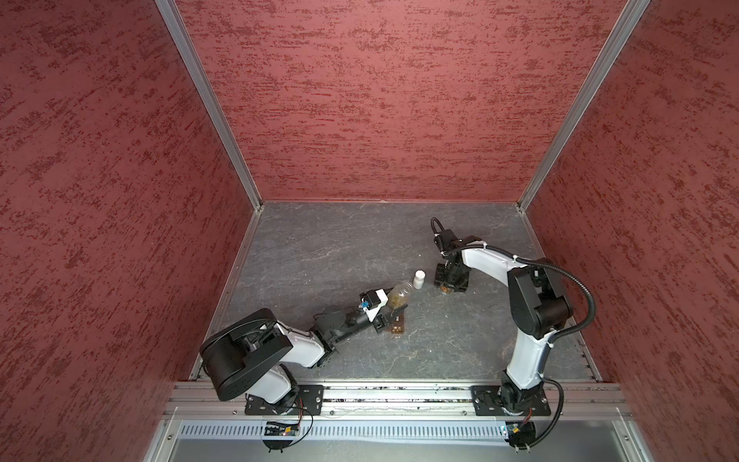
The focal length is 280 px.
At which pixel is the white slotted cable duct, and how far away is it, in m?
(494, 429), 0.723 m
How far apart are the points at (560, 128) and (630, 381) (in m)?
0.796
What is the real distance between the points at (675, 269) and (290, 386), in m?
0.919
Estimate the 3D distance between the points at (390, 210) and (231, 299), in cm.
69.4
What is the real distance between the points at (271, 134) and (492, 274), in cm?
87.3
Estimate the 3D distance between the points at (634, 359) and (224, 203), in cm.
134.5
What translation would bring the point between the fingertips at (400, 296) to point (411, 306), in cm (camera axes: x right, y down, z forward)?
5.0, 7.8, 17.7
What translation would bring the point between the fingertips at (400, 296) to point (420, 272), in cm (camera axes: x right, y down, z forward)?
8.1, -3.5, 18.1
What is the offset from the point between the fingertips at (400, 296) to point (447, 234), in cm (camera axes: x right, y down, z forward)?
14.5, -16.6, 7.0
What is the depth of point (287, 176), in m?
1.171
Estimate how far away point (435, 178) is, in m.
1.163
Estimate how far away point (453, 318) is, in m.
0.915
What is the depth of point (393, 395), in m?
0.776
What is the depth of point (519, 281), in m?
0.518
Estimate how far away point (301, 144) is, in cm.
104.6
